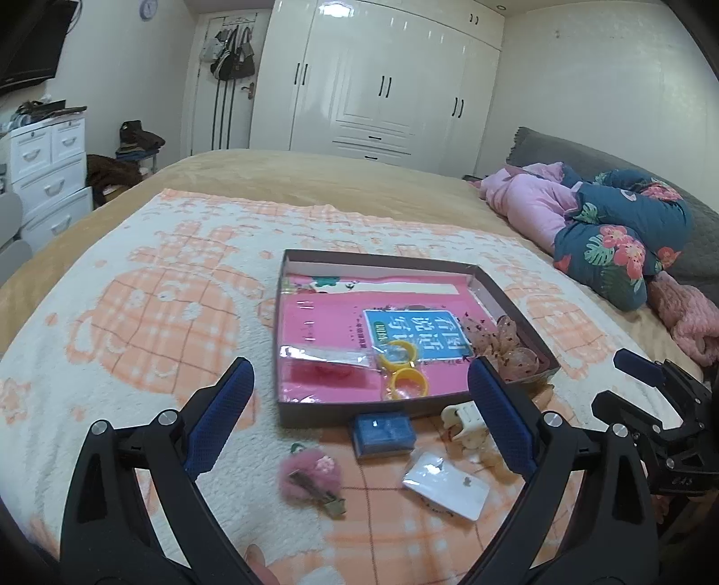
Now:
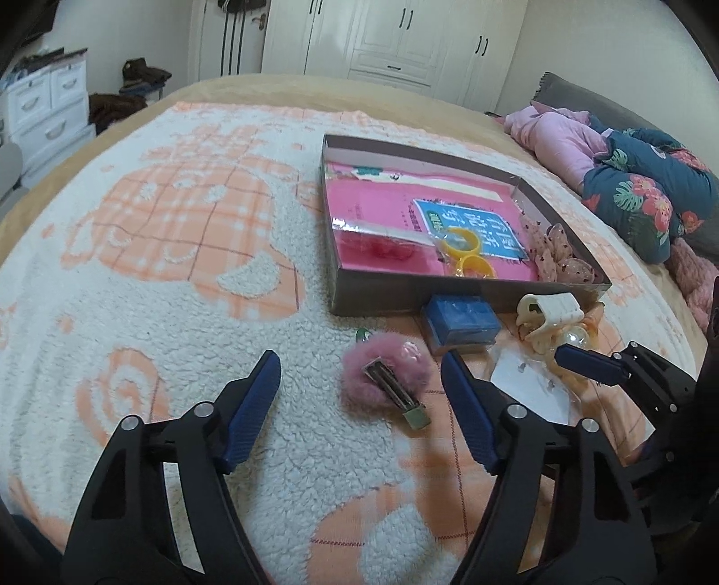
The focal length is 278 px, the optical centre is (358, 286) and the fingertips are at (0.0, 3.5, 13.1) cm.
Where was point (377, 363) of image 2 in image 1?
[296, 473]
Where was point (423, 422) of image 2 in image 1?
[340, 511]
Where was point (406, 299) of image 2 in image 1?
[337, 417]
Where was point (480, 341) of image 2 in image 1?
[399, 448]
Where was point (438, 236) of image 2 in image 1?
[379, 349]
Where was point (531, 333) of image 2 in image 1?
[456, 436]
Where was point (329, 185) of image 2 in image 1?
[286, 303]
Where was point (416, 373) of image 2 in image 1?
[327, 480]
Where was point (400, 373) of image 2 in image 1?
[314, 480]
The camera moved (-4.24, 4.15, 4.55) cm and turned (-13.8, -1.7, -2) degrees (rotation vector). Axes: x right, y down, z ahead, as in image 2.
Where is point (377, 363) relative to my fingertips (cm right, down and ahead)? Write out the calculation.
Same point in image 1: (296, 473)
Lens distortion: too large to triangulate
Estimated depth ≈ 11.0 cm
Right of the camera = (x − centre x) × depth ÷ focal length = (377 − 358) × 11.0 ÷ 278 = 0.8 cm
Down from the camera = (y − centre y) × depth ÷ focal length = (363 − 286) × 11.0 ÷ 278 = 3.0 cm
Offset = (right, down, depth) − fingertips = (0.8, 3.0, 11.0) − (0.0, 3.5, 13.1) = (0.8, -0.5, -2.1) cm
Between the fingers? yes
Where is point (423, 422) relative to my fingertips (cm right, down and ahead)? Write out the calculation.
Same point in image 1: (340, 511)
Lens distortion: too large to triangulate
Estimated depth ≈ 11.7 cm
Right of the camera ≈ 3.1 cm
Down from the camera ≈ 6.4 cm
Offset = (right, down, depth) − fingertips = (3.1, 6.4, 11.7) − (0.0, 3.5, 13.1) = (3.1, 2.9, -1.4) cm
Between the fingers? no
